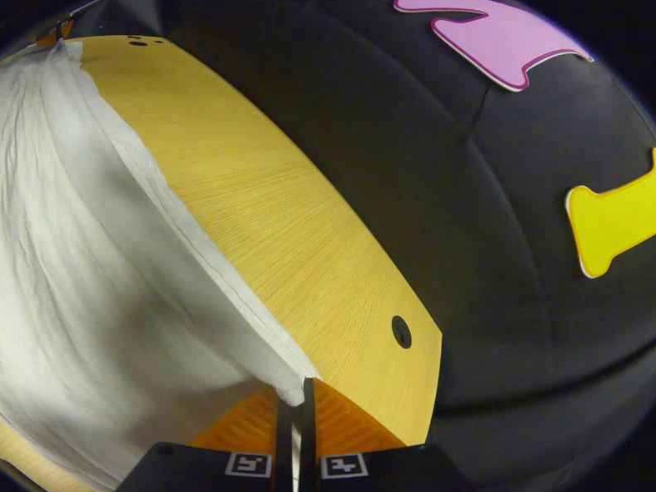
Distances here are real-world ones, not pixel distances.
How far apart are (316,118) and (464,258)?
0.35 m

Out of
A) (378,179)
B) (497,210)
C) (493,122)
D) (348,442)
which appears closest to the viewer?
(348,442)

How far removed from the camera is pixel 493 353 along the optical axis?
0.43m

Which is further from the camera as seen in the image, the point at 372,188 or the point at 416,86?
the point at 372,188

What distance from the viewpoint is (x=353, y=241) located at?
39.1 cm

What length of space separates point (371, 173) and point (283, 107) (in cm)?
20.1

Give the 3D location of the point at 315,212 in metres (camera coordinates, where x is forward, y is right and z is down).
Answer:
(0.354, -0.016, -0.051)

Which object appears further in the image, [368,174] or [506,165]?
[368,174]

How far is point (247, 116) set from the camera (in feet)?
1.26

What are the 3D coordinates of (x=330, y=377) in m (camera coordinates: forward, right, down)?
(0.210, 0.005, 0.131)

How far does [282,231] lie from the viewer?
0.912 feet

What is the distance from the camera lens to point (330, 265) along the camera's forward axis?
1.020ft

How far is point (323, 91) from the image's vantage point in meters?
0.36

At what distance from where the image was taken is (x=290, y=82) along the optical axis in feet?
1.22

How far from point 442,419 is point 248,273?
534 mm

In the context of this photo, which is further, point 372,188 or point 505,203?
point 372,188

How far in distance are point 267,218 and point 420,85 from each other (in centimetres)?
29.9

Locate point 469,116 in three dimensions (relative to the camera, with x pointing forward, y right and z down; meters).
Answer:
(0.289, 0.200, -0.204)

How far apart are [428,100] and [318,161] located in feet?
0.72

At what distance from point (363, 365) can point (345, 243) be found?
186 mm

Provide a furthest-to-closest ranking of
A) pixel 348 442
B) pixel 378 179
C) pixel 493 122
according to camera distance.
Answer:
pixel 378 179, pixel 493 122, pixel 348 442

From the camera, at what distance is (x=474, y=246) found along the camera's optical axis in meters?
0.39

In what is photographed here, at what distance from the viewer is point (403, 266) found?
1.543ft
